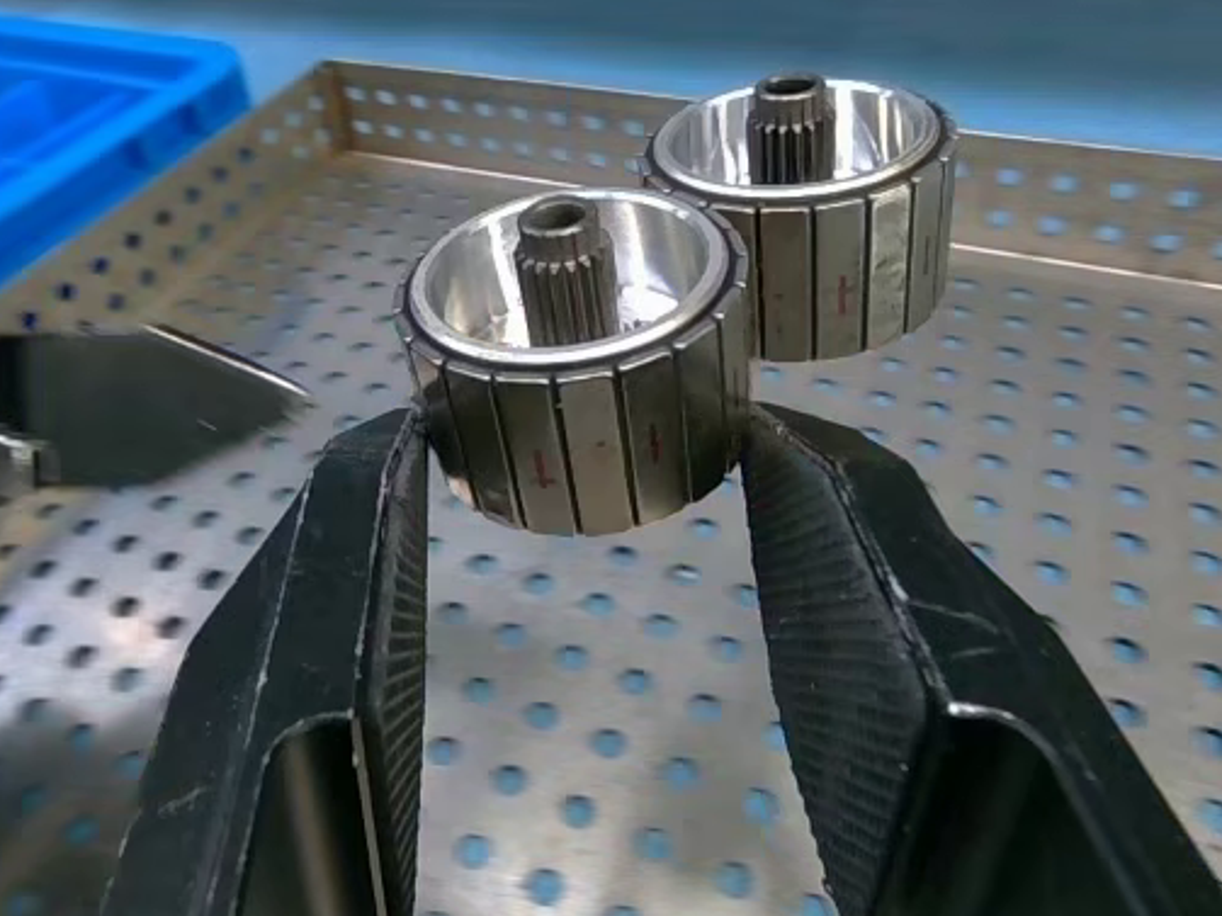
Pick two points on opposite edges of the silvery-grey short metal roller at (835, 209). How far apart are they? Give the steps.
Real size: about 3.4 cm
Endpoints: (755, 86), (913, 328)
Size in pixels = sqrt((913 - 755)^2 + (328 - 86)^2) = 289 px
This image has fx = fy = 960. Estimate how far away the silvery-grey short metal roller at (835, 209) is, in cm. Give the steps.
Distance from the camera = focal length * real size / size in pixels = 960 * 3.4 / 289 = 11.3 cm
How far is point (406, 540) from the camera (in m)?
0.076
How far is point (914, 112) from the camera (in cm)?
10.9
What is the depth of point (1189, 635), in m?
0.188
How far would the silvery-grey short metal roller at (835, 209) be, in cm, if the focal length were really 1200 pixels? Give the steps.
Distance from the camera = focal length * real size / size in pixels = 1200 * 3.4 / 289 = 14.1 cm
